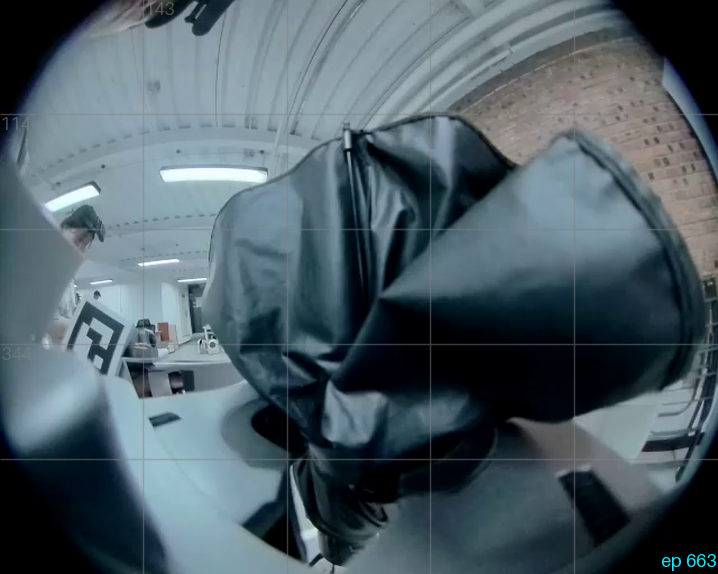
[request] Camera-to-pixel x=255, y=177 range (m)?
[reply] 1.48 m
